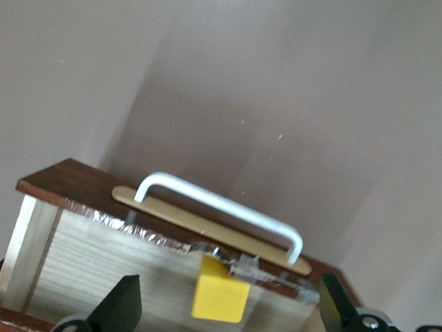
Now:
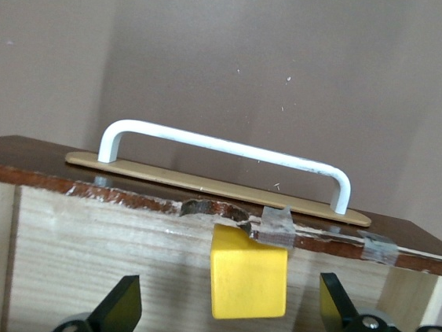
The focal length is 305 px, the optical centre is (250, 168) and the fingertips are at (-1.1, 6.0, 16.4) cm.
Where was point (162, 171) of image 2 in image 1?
[177, 211]
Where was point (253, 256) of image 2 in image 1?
[228, 282]
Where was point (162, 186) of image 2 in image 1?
[177, 227]
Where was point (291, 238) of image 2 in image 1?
[254, 280]
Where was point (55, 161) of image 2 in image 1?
[102, 194]
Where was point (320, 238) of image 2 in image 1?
[272, 283]
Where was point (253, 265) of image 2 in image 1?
[226, 288]
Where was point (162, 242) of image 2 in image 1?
[163, 254]
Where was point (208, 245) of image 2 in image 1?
[195, 262]
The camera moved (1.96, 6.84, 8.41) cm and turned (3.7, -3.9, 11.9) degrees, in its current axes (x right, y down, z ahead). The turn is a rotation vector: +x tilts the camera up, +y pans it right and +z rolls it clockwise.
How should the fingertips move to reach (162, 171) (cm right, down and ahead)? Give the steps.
Same point in image 1: (177, 211)
Lens distortion: small
Without the rotation = (177, 211) rotated by (-3.7, 3.9, -11.9) degrees = (210, 243)
Shift in y = 243 - 171 = 72 px
Pixels from centre = 243 - 168 = 75 px
Depth = (focal length · move down - pixels from centre · move ahead) / shift = (305 · 6.84 - 75 · 8.41) / 72 = (2086.2 - 630.75) / 72 = 1455.45 / 72 = 20.2 cm
Right of the camera = (x - centre x) · depth / focal length = (162 - 250) · 20.2 / 305 = -5.8 cm
Down from the camera = (y - centre y) · depth / focal length = (171 - 168) · 20.2 / 305 = 0.2 cm
From the fingertips = (right, down, depth) - fingertips = (-5.8, 0.2, 20.2) - (-1.1, 6.0, 16.4) = (-4.7, -5.8, 3.8) cm
Between the fingers? no
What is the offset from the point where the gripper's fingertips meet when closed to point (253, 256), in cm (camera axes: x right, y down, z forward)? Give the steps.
Same point in image 1: (228, 282)
Lens distortion: small
Without the rotation = (228, 282) rotated by (-3.7, 3.9, -11.9) degrees = (275, 305)
Shift in y = 305 - 256 = 49 px
Pixels from centre = 305 - 168 = 137 px
Depth = (focal length · move down - pixels from centre · move ahead) / shift = (305 · 6.84 - 137 · 8.41) / 49 = (2086.2 - 1152.17) / 49 = 934.03 / 49 = 19.1 cm
Right of the camera = (x - centre x) · depth / focal length = (253 - 250) · 19.1 / 305 = 0.2 cm
Down from the camera = (y - centre y) · depth / focal length = (256 - 168) · 19.1 / 305 = 5.5 cm
From the fingertips = (right, down, depth) - fingertips = (0.2, 5.5, 19.1) - (-1.1, 6.0, 16.4) = (1.3, -0.5, 2.7) cm
Between the fingers? no
